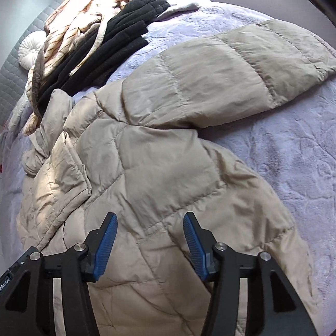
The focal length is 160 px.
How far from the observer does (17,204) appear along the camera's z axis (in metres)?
0.454

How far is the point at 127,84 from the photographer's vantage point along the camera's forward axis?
208 mm

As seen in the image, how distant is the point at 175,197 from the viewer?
0.478ft

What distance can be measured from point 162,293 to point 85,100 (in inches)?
12.62

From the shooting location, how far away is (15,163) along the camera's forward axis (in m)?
0.624

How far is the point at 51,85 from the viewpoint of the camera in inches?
12.40

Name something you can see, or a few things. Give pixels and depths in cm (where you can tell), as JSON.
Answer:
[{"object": "grey quilted headboard", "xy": [14, 69]}, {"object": "blanket", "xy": [295, 168]}, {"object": "jacket", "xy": [143, 165], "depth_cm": 16.5}, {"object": "round white cushion", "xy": [28, 49]}]

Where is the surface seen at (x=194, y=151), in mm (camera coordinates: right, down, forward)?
(25, -16, 151)

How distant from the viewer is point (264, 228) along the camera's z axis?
0.337 ft

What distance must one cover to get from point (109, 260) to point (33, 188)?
29.0 centimetres

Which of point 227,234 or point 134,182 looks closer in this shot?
point 227,234

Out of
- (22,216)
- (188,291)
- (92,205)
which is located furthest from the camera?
(22,216)

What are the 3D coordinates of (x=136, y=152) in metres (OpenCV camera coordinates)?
(-0.035, -0.017, 0.173)

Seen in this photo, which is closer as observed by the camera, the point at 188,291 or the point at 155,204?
the point at 188,291

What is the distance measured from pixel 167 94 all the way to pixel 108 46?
26.2 centimetres

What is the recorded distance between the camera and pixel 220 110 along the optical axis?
0.487 ft

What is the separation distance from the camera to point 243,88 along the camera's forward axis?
14.2 centimetres

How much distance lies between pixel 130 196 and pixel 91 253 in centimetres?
9.9
